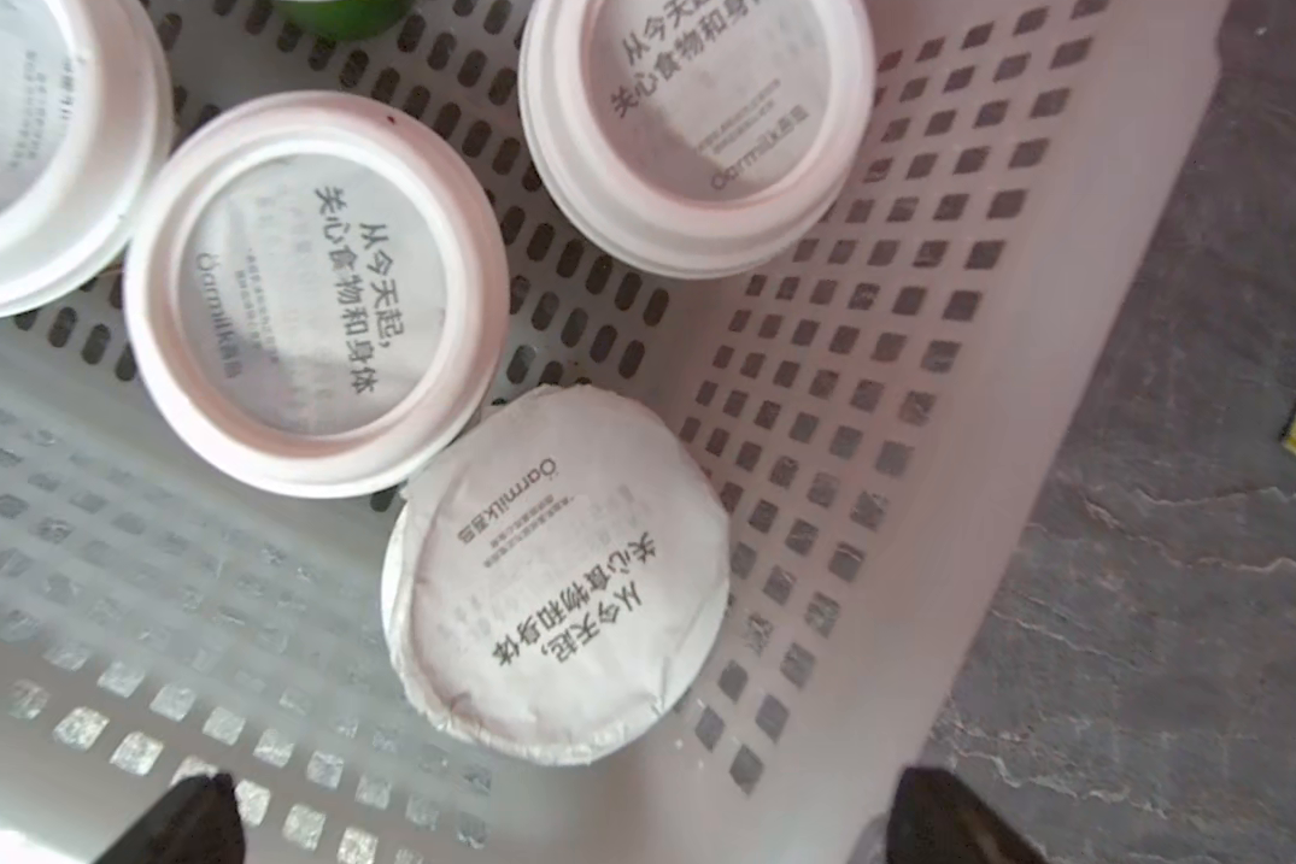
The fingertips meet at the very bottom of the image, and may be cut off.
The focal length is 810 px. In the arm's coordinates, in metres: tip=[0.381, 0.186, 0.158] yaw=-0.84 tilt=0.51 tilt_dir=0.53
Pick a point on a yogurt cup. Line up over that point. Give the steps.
Yogurt cup: pixel (701, 37)
Spot straight below the gripper: (521, 639)
Offset right in the picture: about 0.035 m
Offset up in the picture: about 0.115 m
Picture right, in the arm's axes = (cos(yaw), sin(yaw)) = (cos(-0.84), sin(-0.84)) = (0.667, -0.745)
Picture up, in the arm's axes = (-sin(yaw), cos(yaw)) = (0.745, 0.667)
Move = offset right * picture right + offset up * picture up = 0.035 * (0.667, -0.745) + 0.115 * (0.745, 0.667) = (0.109, 0.051) m
Goal = tip + move = (0.381, 0.186) + (0.109, 0.051) = (0.490, 0.237) m
Length of the move = sqrt(0.109^2 + 0.051^2) = 0.120 m
Lined up already (within 0.02 m)? 0.120 >= 0.02, so no
